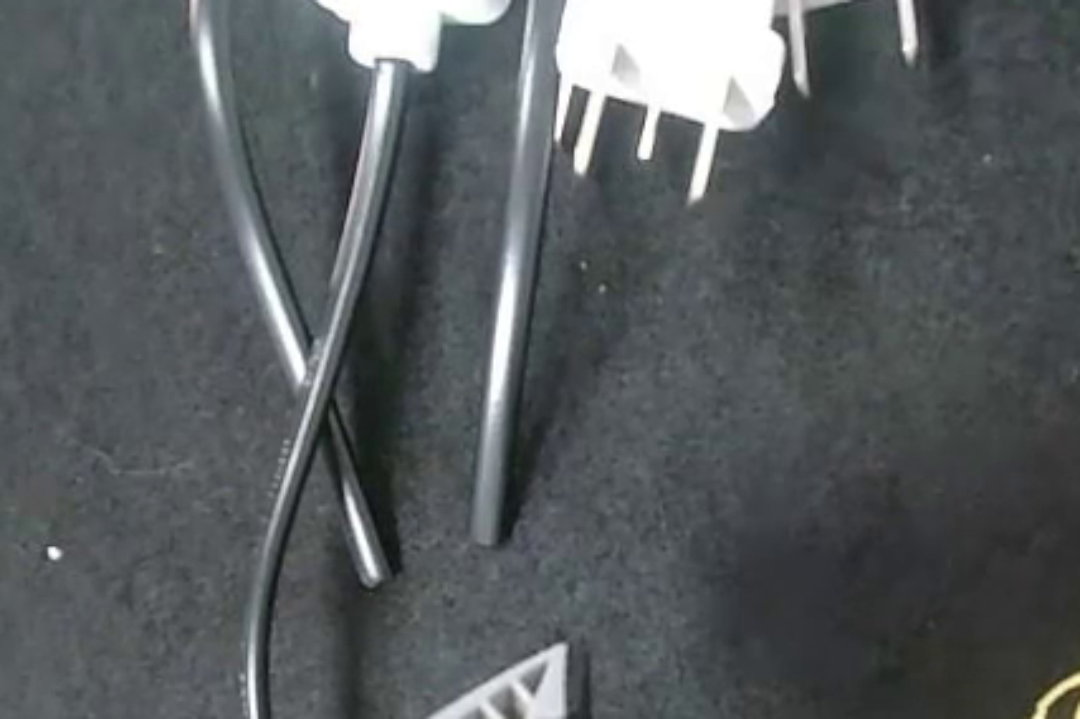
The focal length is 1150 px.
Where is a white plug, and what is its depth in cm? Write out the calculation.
Pixel: (671, 3)
Endpoints: (557, 54), (782, 54)
Size in pixels = 782 - 557 = 225 px
Real size ~ 2.5 cm
Distance from the camera = focal length * real size / size in pixels = 1150 * 2.5 / 225 = 12.8 cm
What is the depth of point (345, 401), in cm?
16.4
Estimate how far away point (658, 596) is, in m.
0.150
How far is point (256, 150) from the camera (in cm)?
16.8
